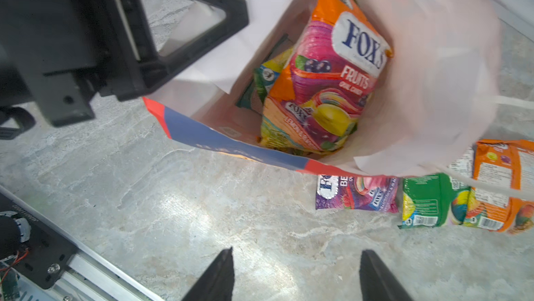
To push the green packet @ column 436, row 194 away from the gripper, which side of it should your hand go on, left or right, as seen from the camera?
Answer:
left
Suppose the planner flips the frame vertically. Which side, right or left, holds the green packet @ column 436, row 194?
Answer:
right
